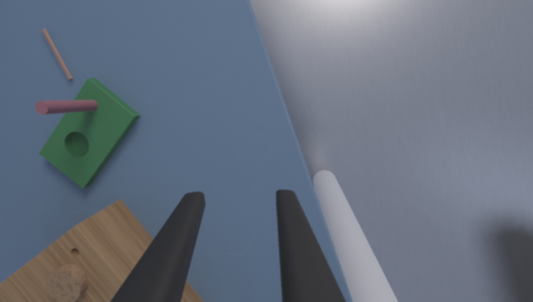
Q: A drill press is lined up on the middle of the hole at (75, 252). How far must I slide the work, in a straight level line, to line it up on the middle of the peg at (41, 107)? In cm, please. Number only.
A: 13.9
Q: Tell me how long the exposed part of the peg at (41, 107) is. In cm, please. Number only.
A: 6.7
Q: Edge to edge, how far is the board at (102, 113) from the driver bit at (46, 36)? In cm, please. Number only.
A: 2.0
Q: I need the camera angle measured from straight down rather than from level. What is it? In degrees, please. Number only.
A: 12
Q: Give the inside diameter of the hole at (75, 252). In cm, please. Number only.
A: 0.9
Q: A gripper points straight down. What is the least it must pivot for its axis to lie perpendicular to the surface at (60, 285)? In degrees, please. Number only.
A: 0
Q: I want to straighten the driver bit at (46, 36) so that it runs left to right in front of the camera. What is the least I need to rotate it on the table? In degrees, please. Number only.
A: 65
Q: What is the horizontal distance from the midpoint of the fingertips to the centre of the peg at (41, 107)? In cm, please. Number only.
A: 20.2
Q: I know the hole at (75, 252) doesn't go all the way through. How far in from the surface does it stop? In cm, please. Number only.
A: 0.6
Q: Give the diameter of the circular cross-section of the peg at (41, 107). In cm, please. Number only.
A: 1.2
